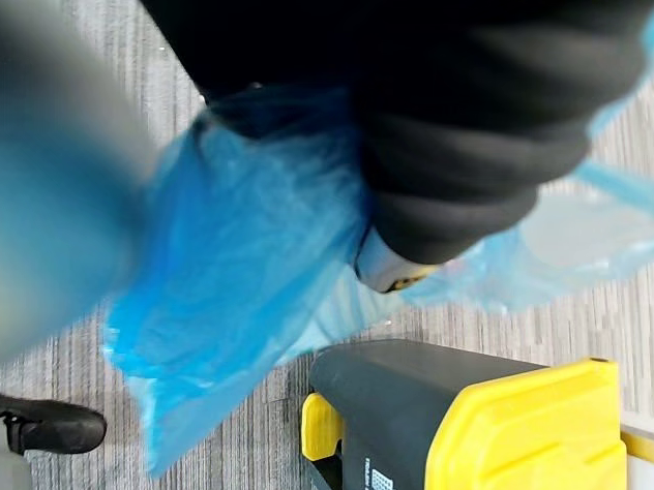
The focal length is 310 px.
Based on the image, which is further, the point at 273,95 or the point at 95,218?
the point at 95,218

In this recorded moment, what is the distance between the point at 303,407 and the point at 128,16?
2.546 ft

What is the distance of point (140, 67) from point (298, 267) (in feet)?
2.098

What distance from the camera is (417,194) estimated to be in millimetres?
69

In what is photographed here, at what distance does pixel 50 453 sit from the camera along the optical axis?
48.0cm

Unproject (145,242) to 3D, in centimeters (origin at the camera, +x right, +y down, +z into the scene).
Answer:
(-6.3, -0.1, 11.1)

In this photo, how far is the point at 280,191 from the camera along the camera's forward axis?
98 millimetres

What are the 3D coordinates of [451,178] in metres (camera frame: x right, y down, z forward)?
(0.025, -0.013, 0.062)

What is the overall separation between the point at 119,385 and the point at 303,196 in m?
0.599

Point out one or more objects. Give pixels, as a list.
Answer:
- bin [410,407]

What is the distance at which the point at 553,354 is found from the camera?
3.442 ft

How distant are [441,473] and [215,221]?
0.299m

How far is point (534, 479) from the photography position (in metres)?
0.293

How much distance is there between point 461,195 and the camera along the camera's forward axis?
0.216ft

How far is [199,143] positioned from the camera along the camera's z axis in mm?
101

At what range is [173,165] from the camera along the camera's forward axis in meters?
0.106

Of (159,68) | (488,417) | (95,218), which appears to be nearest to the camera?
(95,218)

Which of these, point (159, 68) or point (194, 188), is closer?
point (194, 188)
